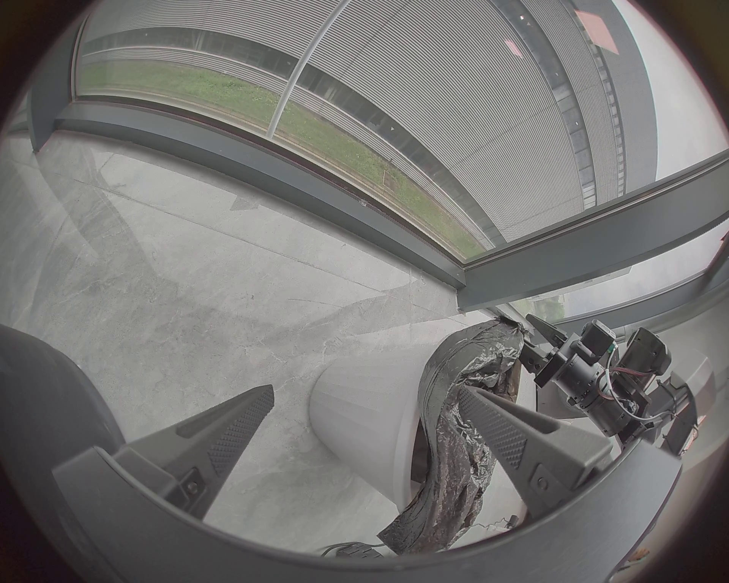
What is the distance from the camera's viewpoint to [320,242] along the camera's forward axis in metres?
0.384

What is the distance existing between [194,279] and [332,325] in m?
0.243

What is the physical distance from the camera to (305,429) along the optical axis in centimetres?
28.2

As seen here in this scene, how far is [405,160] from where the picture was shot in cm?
34.8

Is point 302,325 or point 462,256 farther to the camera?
point 462,256

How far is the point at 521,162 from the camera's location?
299 millimetres

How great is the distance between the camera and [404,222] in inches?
19.82

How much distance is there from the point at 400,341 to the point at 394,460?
1.127ft

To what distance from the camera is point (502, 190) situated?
1.240 ft

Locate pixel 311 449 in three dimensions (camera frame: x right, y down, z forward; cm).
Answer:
(-9.0, 27.0, 27.6)

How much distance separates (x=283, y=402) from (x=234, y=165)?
409 millimetres

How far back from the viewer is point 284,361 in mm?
294

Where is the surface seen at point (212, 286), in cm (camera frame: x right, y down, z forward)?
(-22.7, -0.9, 25.0)

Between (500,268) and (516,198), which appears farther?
(500,268)

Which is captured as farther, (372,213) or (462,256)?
(462,256)

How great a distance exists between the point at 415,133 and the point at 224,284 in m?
0.415

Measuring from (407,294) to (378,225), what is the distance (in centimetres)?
19.4

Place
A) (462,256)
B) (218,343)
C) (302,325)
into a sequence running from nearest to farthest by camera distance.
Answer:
(218,343), (302,325), (462,256)

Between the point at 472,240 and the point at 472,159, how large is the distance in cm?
29.5

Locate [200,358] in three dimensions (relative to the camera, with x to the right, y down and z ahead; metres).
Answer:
(-0.231, 0.093, 0.220)

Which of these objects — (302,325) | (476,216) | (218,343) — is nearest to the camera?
(218,343)

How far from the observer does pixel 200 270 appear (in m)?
0.241

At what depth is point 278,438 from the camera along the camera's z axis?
25.3 centimetres
